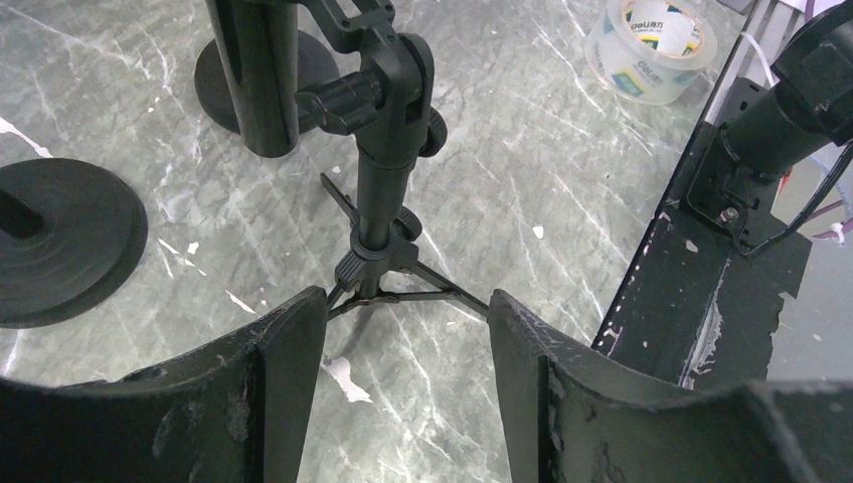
Suppose the tape roll at 650,49 stays put and the gripper edges left from the camera's view. Does the gap between them shrink?
A) no
B) yes
A
If the image were rotated by four quarter turns, would the tape roll at 650,49 sit on the right or left?
A) right
B) left
A
